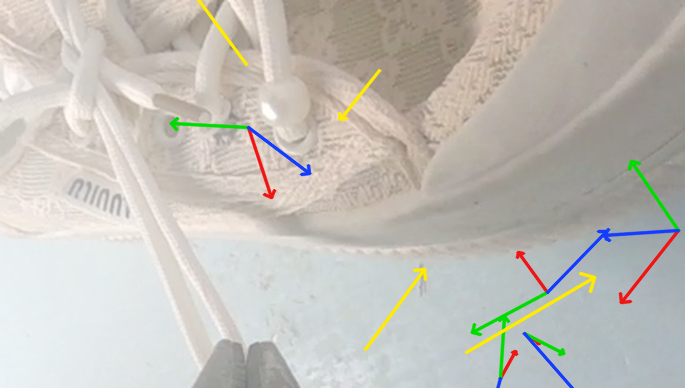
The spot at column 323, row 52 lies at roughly 15.9 centimeters from the camera.
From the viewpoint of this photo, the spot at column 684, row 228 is 15.0 centimeters away.
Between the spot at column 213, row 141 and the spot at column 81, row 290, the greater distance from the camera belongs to the spot at column 81, row 290.
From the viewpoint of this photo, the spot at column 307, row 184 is 14.6 centimeters away.
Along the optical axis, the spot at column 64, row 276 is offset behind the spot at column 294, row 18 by 13.0 centimeters.
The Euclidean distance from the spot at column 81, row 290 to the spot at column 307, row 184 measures 17.2 centimeters.
